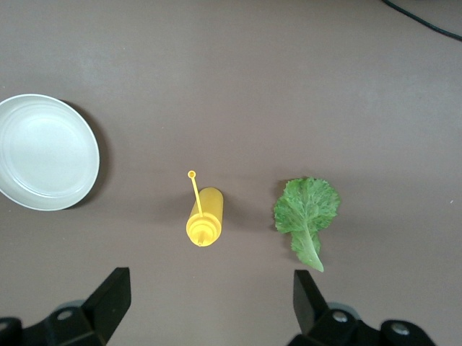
Position of the green lettuce leaf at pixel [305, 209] w.r.t. the fingertips, camera axes x right, y down, z forward, in meters.
(0.141, 0.003, 0.337)
Give the coordinates of the yellow squeeze bottle relative to where the fingertips meet when the gripper is closed, in meters, camera axes x right, y down, z forward.
(-0.025, -0.001, 0.209)
